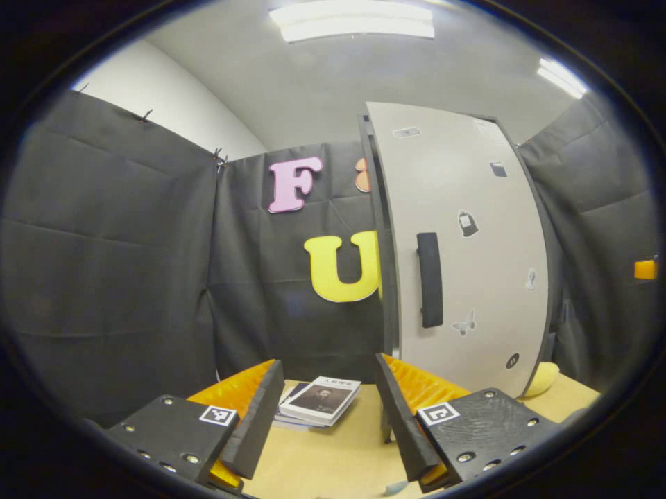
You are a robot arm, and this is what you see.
Operator: Camera-to-point at (190, 332) range?
Robot: 28.5cm or so.
Operator: What is the depth value of the point at (179, 122)?
Robot: The point at (179, 122) sits about 41.6cm away.
Operator: In three-dimensional space, how far apart are the point at (179, 122) and the point at (254, 170)?
Robot: approx 35.8cm
Operator: Find the distance between the point at (190, 332) and the point at (455, 127).
Robot: They're about 50.3cm apart.
Operator: Does the camera see the point at (161, 295) from a shorter distance than the point at (201, 276)? (yes/no)
Robot: yes
Operator: How much farther than the point at (455, 127) is the point at (206, 122) from the camera?
Robot: About 32.8cm.
